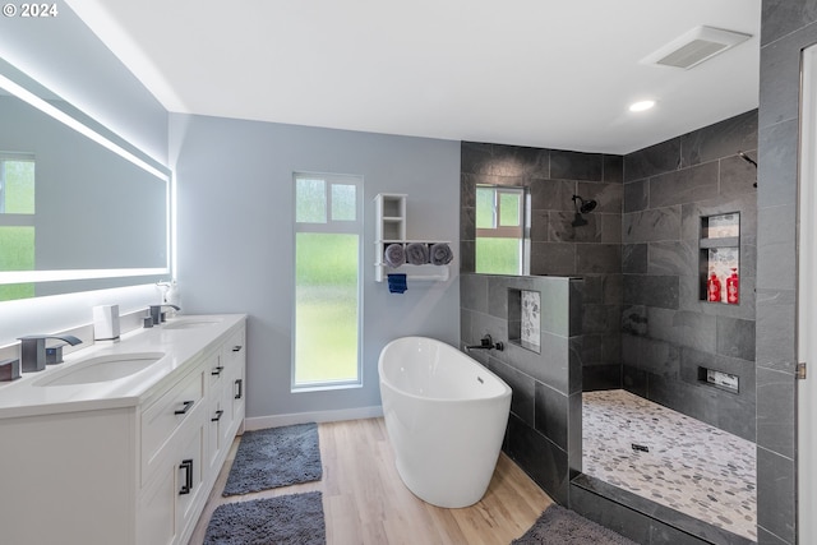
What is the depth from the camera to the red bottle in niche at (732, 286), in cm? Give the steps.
Opposite edges: (732, 267), (733, 304)
Real size across the view: about 28.7 cm
Size in the image = sqrt((733 - 732)^2 + (304 - 267)^2) = 37 px
Focal length: about 350 px
Distance = focal length * real size / size in the image = 350 * 28.7 / 37 = 271.5 cm
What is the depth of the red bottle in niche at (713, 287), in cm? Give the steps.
Opposite edges: (714, 273), (714, 302)
Real size across the view: about 24.4 cm
Size in the image = 302 - 273 = 29 px
Distance = focal length * real size / size in the image = 350 * 24.4 / 29 = 294.5 cm
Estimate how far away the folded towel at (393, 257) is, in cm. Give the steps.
Opposite edges: (394, 243), (394, 268)
Real size across the view: about 20.9 cm
Size in the image = 268 - 243 = 25 px
Distance = focal length * real size / size in the image = 350 * 20.9 / 25 = 292.6 cm
